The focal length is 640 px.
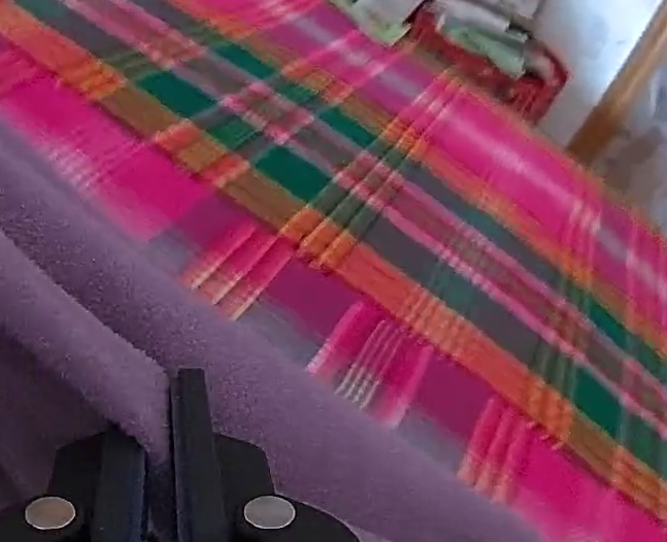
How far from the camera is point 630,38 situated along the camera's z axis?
1182 mm

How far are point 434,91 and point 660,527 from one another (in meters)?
0.351

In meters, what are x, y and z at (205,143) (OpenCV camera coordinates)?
(-0.062, -0.063, 0.307)

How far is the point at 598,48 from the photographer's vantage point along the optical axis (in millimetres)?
1217

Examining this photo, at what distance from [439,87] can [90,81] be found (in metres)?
0.294

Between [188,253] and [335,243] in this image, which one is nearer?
[188,253]

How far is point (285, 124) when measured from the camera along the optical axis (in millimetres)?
353

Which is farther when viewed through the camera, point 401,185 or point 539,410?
point 401,185

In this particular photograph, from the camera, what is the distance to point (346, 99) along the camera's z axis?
0.409 metres

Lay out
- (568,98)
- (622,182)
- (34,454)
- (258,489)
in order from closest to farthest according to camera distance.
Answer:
1. (258,489)
2. (34,454)
3. (568,98)
4. (622,182)

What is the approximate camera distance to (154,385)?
114 millimetres

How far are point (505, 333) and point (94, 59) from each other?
0.262m

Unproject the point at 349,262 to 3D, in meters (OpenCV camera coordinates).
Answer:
(0.008, -0.004, 0.298)

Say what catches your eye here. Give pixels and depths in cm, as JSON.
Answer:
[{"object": "plaid cloth", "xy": [376, 173], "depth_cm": 36.2}]

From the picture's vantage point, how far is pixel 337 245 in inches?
11.85

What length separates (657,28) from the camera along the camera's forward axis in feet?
3.736

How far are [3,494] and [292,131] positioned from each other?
0.834 feet

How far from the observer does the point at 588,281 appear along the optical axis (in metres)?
0.400
